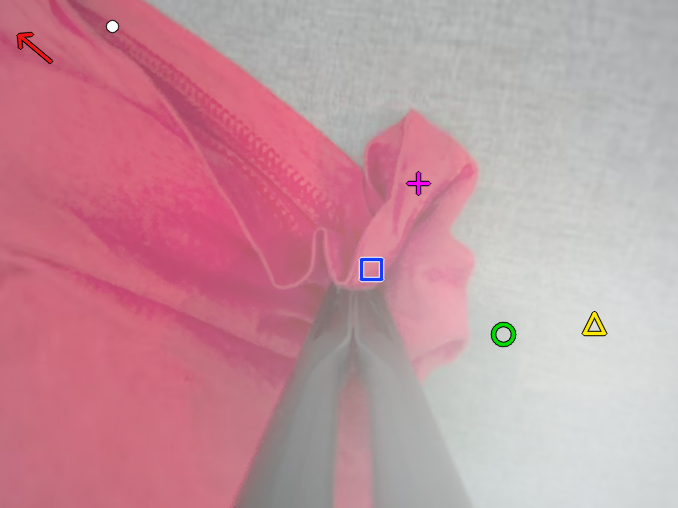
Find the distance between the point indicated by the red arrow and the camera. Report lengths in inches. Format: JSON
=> {"estimate_in": 3.9}
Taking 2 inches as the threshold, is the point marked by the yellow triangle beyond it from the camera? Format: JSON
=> {"estimate": true}
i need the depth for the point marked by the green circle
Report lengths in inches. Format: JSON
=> {"estimate_in": 3.8}
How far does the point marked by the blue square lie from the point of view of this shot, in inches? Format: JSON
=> {"estimate_in": 3.4}
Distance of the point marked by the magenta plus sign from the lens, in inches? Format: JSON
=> {"estimate_in": 3.3}
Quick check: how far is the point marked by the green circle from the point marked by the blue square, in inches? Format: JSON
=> {"estimate_in": 1.7}
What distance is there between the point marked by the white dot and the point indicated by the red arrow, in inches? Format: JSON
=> {"estimate_in": 1.2}
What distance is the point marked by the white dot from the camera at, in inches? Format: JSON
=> {"estimate_in": 3.8}
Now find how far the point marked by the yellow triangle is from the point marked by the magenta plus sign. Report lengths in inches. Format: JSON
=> {"estimate_in": 2.4}
